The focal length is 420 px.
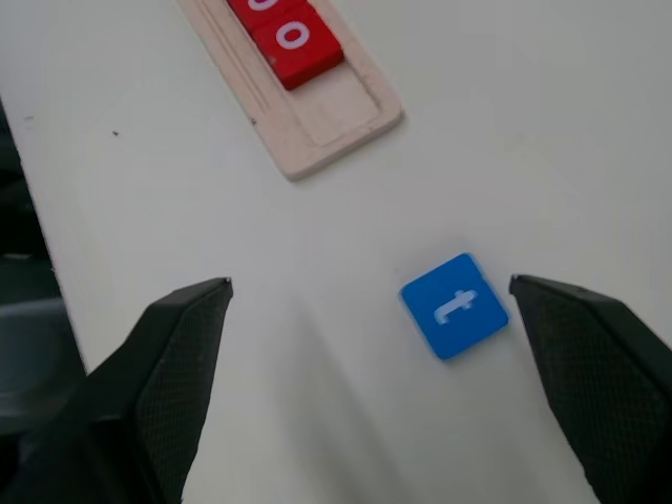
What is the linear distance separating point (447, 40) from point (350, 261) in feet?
0.35

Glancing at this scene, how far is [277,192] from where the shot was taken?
168 mm

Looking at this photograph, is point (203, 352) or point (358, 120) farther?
point (358, 120)

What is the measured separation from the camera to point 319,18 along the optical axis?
7.07 inches

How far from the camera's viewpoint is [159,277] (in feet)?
0.53

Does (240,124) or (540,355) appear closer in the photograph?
(540,355)

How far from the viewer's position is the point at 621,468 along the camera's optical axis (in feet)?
0.21

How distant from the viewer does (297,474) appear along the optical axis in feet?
0.47

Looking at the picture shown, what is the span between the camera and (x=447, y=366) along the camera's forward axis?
0.14 metres

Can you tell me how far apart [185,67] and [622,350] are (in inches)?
7.42

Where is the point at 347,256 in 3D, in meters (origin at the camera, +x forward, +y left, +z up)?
(0.159, -0.007, -0.002)

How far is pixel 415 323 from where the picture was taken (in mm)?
149

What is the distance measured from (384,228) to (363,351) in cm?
4.7

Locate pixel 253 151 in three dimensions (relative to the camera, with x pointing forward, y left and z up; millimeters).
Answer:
(173, 32, 42)

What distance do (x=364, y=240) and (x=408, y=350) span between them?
0.04 m

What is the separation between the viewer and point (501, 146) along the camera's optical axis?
16.8cm

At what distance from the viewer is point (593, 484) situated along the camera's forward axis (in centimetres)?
7.1

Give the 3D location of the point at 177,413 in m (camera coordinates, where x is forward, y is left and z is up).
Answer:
(0.068, 0.025, -0.027)

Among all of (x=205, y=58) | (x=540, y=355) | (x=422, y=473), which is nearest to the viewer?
(x=540, y=355)

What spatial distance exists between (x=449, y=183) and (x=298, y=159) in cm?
6.1

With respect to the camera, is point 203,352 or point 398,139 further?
point 398,139

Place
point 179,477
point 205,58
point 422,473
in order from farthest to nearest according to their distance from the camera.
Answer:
point 205,58
point 422,473
point 179,477
